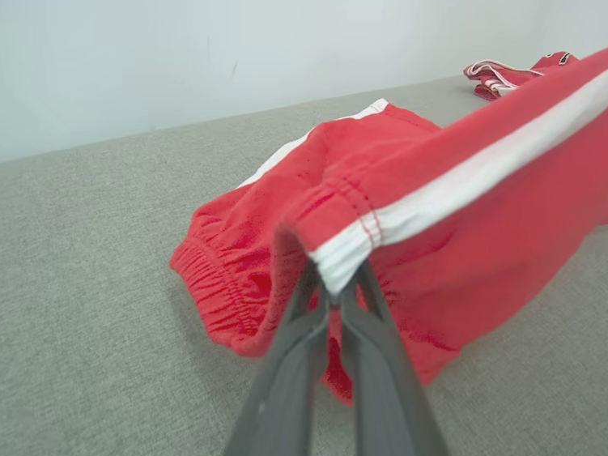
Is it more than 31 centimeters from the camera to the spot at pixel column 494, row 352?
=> No
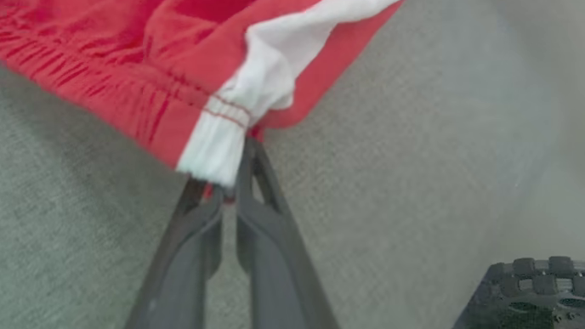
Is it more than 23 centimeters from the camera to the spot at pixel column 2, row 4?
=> No
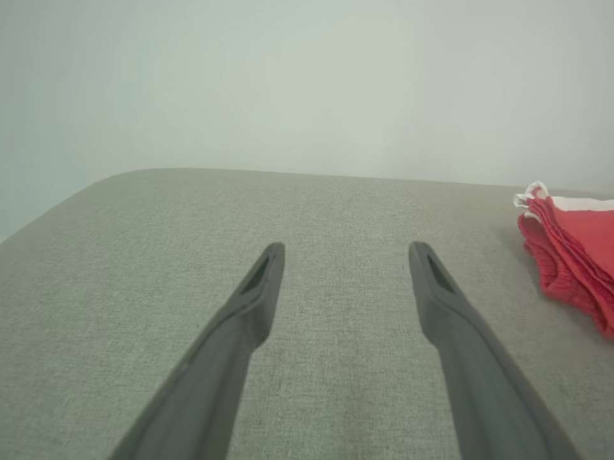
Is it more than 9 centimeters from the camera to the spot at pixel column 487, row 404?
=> No
